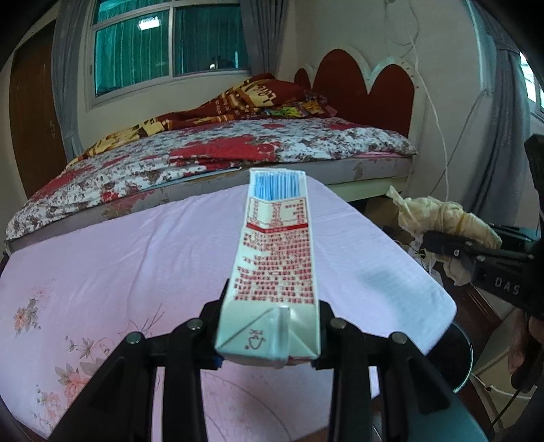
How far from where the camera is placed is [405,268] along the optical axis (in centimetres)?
30.1

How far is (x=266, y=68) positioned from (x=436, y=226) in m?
2.11

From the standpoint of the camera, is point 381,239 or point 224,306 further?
point 381,239

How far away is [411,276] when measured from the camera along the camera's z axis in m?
0.28

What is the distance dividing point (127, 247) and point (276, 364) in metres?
0.42

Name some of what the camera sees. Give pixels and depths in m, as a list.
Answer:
- carton (275, 268): 0.084 m
- pink worktop (135, 265): 0.326 m

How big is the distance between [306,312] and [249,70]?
2.22 m

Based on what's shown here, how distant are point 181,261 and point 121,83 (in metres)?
2.05

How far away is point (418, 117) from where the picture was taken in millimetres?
719

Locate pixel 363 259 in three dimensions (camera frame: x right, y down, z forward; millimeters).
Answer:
(169, 48, 328)

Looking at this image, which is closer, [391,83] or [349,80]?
[391,83]

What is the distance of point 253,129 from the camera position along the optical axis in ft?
2.85

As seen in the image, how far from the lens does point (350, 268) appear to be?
0.32 m

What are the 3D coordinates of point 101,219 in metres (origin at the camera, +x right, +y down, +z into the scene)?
(-0.500, -0.036, 0.484)

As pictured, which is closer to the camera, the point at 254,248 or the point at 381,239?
the point at 254,248

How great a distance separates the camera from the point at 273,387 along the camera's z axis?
0.18m

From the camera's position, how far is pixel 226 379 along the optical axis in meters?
0.19

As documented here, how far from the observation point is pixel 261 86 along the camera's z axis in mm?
1266
